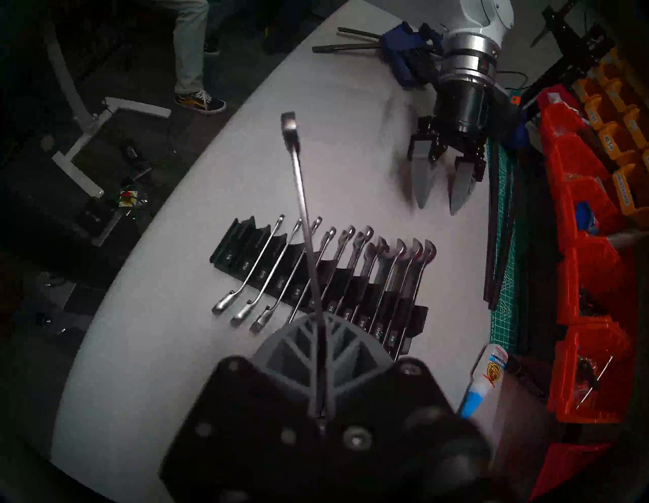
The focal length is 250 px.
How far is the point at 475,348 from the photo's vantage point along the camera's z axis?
0.31 meters

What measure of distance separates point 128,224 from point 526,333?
3.575ft

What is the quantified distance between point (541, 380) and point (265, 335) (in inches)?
16.96

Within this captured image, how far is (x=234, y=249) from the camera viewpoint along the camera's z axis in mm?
234

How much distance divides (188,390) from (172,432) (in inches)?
1.66

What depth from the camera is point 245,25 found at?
1.65 m

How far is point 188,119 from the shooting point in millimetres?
1264

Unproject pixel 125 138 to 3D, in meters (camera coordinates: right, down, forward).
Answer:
(-1.057, -0.601, 1.130)

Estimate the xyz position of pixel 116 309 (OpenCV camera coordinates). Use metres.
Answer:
(-0.198, 0.056, 0.208)

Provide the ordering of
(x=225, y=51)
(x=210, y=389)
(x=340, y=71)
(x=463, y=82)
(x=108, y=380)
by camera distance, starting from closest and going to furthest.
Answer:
(x=210, y=389) → (x=108, y=380) → (x=463, y=82) → (x=340, y=71) → (x=225, y=51)

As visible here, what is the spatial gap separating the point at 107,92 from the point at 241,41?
1002 mm

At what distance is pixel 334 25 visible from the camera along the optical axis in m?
0.45

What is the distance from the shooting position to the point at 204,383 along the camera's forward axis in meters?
0.21

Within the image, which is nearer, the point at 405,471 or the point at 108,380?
the point at 405,471

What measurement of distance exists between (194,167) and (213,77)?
5.260 feet

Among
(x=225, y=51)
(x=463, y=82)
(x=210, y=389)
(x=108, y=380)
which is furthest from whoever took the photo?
(x=225, y=51)

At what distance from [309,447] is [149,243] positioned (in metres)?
0.26

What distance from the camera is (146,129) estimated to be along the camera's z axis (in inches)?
46.48

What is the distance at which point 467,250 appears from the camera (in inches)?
13.92

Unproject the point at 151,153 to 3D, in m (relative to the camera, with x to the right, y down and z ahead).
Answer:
(-0.890, -0.501, 1.148)

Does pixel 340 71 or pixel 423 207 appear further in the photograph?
pixel 340 71

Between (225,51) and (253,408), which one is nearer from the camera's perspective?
(253,408)

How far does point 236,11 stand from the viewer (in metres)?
1.68
